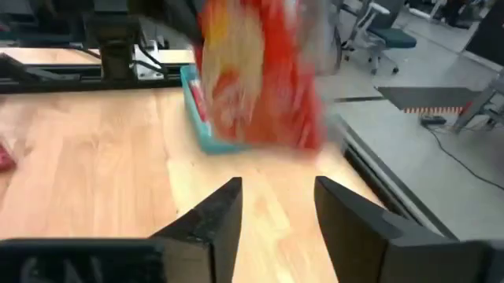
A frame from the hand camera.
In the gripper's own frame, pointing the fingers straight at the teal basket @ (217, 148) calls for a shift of 2.7 inches to the left and 3.8 inches down.
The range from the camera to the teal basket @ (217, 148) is 15.9 inches.
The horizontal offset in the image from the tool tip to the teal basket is 2.7 inches to the left.
